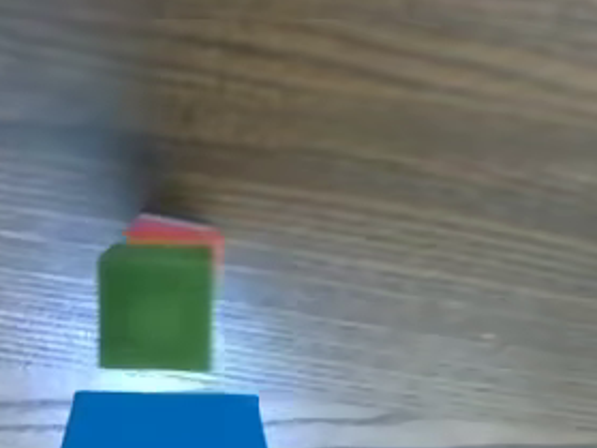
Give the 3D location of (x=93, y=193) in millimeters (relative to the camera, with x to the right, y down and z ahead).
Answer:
(-74, -11, 248)

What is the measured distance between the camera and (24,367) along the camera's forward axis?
250mm

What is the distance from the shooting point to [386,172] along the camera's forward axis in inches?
10.34

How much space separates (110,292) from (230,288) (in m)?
0.086

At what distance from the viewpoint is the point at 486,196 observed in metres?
0.268

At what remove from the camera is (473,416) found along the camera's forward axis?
0.276m

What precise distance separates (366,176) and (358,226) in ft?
0.058

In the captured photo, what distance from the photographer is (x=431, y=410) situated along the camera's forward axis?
27.4 centimetres

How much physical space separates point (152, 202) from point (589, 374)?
0.173 metres

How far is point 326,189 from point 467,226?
0.171ft

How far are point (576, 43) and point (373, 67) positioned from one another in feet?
0.225

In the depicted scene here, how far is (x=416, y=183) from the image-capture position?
10.42 inches

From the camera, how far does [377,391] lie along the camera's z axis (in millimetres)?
270

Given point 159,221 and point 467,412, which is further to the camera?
point 467,412

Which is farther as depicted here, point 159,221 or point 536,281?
point 536,281

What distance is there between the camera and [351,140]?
0.260 m

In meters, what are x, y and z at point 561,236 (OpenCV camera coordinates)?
(0.092, 0.005, 0.274)

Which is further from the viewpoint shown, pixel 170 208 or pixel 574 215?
pixel 574 215

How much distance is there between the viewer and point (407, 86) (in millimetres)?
261

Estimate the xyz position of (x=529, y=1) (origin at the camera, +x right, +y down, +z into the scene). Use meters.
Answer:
(0.076, -0.074, 0.264)

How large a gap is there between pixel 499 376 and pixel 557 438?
0.110ft
